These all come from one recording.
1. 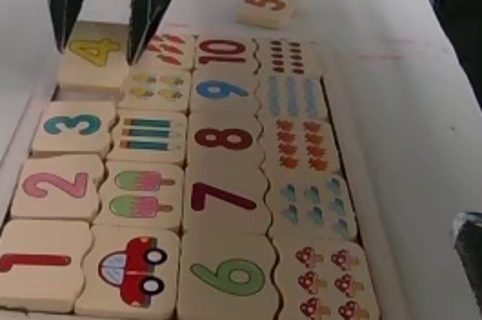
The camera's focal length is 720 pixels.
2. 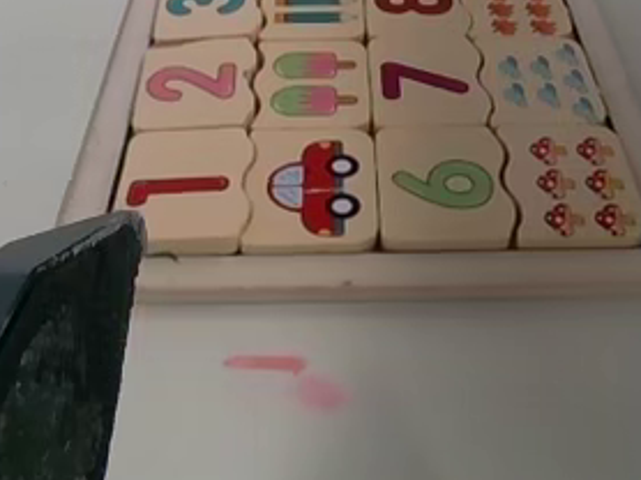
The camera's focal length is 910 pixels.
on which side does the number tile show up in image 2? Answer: Right.
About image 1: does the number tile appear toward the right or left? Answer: Left.
